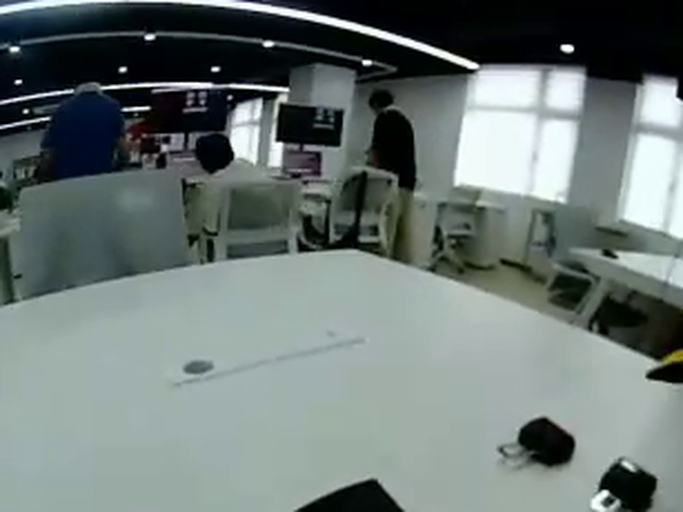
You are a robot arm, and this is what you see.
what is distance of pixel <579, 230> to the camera Pixel <579, 230> appears at a camera distance of 238 cm.
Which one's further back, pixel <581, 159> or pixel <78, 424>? Between pixel <78, 424> and pixel <581, 159>, the one that lies farther from the camera is pixel <581, 159>.
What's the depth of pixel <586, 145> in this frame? The distance between the lens and pixel <586, 145> is 392 cm.
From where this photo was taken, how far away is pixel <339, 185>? The distance between the lens and pixel <339, 185> is 287 cm.
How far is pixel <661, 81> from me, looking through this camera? The estimated depth of pixel <661, 81> from the camera is 333 cm.
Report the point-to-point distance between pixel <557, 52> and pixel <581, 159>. Measured in 3D, the distance from pixel <557, 52> to pixel <581, 159> is 118 cm.
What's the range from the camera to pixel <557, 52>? The estimated depth of pixel <557, 52> from the camera is 408 cm.
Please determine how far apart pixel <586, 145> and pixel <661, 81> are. The Euclidean distance from pixel <586, 145> to pixel <661, 81> measures 101 cm.
